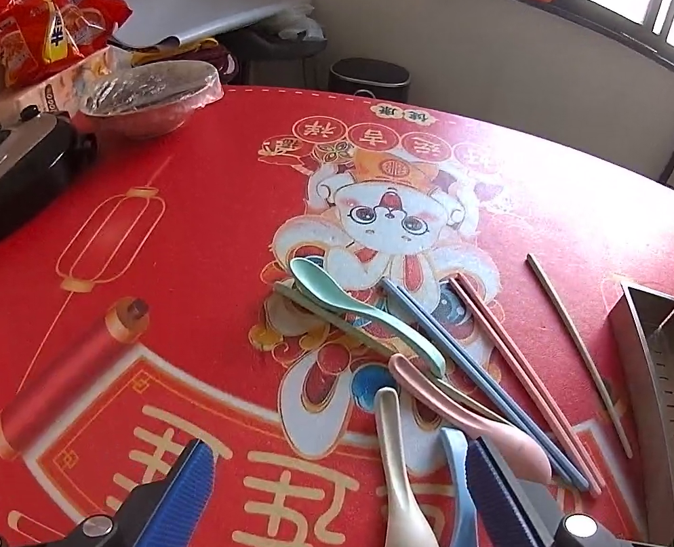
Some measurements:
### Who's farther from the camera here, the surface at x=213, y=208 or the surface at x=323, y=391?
My answer is the surface at x=213, y=208.

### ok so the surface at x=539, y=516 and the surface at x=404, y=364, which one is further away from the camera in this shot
The surface at x=404, y=364 is farther.

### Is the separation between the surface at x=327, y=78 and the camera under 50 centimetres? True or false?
false

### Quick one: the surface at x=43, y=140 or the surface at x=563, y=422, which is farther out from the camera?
The surface at x=43, y=140, by depth.

